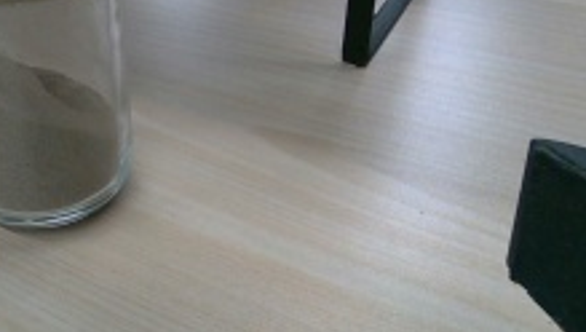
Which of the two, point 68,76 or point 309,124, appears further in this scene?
point 309,124

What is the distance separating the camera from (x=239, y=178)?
0.23m

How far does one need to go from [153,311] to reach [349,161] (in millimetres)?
107

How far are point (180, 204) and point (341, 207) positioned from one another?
0.194 feet

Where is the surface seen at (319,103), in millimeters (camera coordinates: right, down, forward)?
(12, -31, 286)

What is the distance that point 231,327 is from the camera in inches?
6.83

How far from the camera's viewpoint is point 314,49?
0.33 metres

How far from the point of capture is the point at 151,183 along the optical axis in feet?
0.72

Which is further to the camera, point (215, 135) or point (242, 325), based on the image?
point (215, 135)

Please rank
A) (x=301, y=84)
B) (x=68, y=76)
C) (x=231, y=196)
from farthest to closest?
1. (x=301, y=84)
2. (x=231, y=196)
3. (x=68, y=76)

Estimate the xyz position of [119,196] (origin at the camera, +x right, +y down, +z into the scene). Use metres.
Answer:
(-0.065, 0.012, 0.212)

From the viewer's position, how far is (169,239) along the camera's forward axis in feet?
0.65

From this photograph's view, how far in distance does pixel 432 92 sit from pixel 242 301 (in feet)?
0.55

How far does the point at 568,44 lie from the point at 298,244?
25.0cm

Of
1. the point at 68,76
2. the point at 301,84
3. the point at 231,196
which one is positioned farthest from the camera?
the point at 301,84

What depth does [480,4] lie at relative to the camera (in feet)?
1.35

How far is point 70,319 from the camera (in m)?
0.17

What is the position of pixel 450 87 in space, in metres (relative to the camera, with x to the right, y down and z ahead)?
(0.078, -0.040, 0.309)

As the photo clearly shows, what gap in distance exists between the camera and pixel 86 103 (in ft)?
0.56

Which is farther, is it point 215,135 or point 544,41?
point 544,41

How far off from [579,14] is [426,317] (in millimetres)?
306

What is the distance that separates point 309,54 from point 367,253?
6.00 inches

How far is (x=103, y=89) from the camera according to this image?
0.17 m
